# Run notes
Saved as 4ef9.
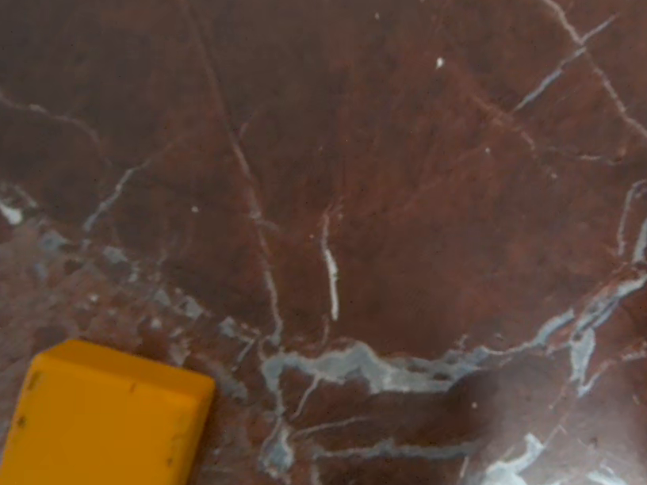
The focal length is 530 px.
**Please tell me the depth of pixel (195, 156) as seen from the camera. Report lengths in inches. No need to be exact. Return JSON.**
{"answer_in": 4}

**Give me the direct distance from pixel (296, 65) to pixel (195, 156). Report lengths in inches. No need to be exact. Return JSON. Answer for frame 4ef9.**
{"answer_in": 1}

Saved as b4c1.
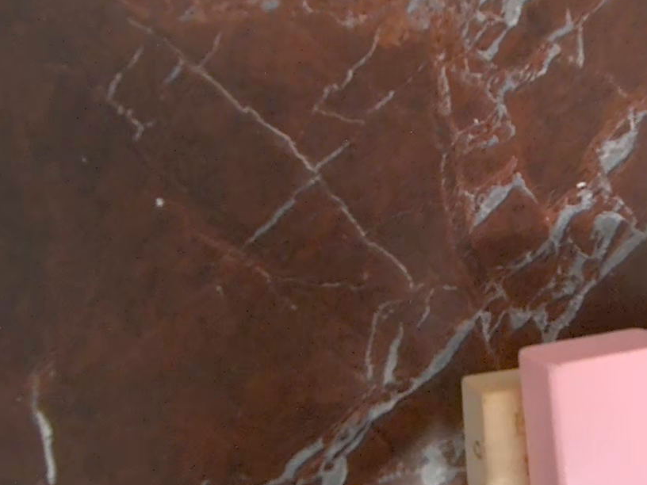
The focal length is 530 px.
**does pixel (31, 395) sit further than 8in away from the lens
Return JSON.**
{"answer": false}

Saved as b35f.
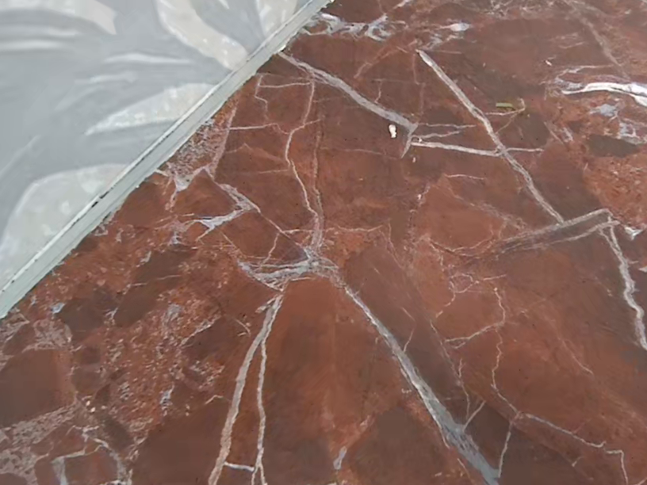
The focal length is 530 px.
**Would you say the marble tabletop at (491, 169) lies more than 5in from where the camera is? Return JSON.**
{"answer": true}

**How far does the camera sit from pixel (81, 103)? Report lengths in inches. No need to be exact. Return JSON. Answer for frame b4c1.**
{"answer_in": 5}

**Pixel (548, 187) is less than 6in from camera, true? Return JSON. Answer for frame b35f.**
{"answer": false}

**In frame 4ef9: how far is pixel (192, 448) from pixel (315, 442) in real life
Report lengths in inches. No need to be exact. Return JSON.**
{"answer_in": 1}

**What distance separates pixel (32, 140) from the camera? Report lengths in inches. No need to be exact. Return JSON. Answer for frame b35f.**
{"answer_in": 13}

